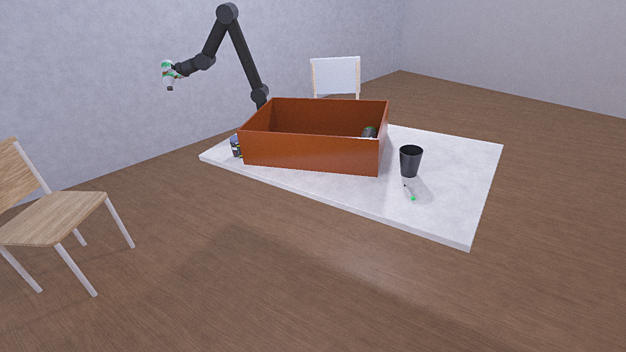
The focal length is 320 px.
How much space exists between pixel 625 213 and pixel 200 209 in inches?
116.26

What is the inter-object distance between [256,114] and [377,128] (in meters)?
0.597

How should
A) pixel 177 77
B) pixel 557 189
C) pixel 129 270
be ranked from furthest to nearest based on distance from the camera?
pixel 557 189, pixel 129 270, pixel 177 77

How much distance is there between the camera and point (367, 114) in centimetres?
154.4

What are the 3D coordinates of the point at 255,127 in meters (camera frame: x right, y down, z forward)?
(-0.272, -0.229, 1.485)

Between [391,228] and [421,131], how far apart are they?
0.801 metres

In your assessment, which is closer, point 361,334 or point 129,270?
point 361,334

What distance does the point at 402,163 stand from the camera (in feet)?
4.019

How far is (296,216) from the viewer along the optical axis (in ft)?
7.533

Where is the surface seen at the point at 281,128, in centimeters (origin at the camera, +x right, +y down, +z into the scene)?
(-17.3, -25.6, 171.0)

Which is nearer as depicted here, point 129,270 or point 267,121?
point 267,121

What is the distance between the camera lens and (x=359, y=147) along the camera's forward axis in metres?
1.215

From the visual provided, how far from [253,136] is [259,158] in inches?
4.32

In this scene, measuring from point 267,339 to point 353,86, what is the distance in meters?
2.064

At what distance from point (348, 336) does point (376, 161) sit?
2.943 feet

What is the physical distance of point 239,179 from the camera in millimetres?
2770

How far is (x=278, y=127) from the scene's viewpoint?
172.8 centimetres

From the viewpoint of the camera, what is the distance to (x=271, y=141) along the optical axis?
1317 mm

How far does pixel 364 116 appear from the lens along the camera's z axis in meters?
1.556

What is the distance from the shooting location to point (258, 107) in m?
1.688

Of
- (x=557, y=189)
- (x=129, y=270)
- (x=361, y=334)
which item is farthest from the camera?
(x=557, y=189)

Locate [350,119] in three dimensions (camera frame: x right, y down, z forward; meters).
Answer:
(0.188, -0.283, 1.588)

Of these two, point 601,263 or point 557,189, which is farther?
point 557,189
